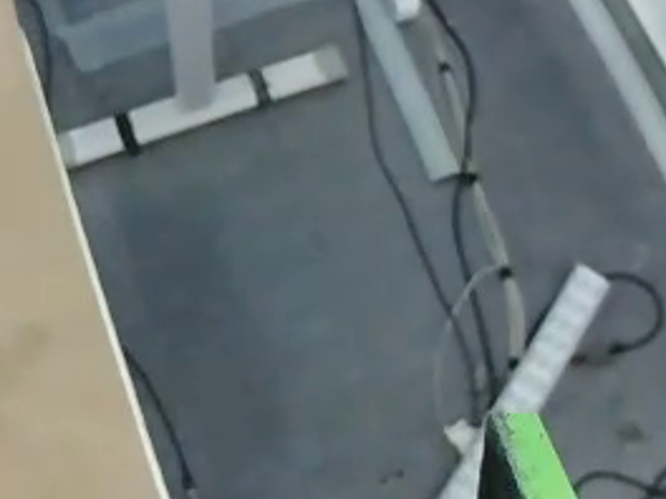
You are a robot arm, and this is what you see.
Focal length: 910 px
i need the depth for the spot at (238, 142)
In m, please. 1.45 meters
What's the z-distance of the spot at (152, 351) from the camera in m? 1.34 meters
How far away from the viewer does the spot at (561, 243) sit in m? 1.46 meters
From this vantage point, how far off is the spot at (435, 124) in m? 1.46 meters
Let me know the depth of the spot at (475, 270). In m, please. 1.42 meters
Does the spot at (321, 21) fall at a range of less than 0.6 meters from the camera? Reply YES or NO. NO
